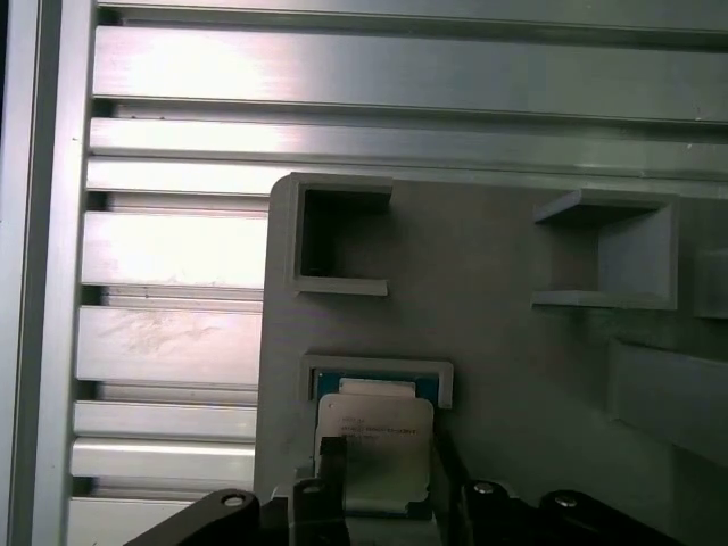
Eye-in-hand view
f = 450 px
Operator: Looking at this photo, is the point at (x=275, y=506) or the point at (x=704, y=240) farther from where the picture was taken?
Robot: Probably the point at (x=704, y=240).
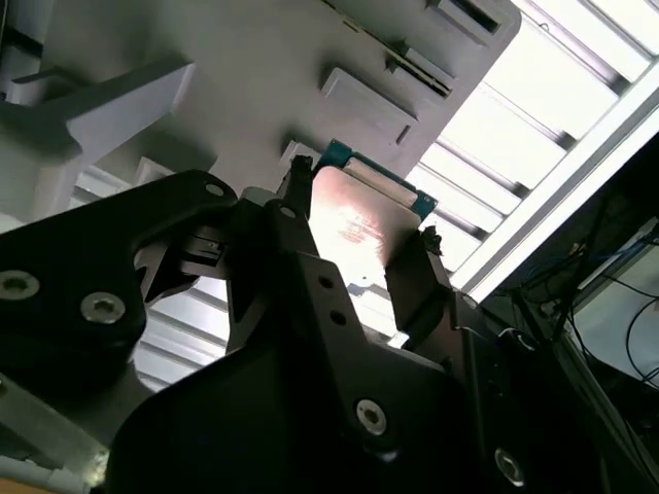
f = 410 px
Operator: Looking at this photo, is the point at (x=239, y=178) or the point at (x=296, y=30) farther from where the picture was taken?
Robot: Probably the point at (x=239, y=178).
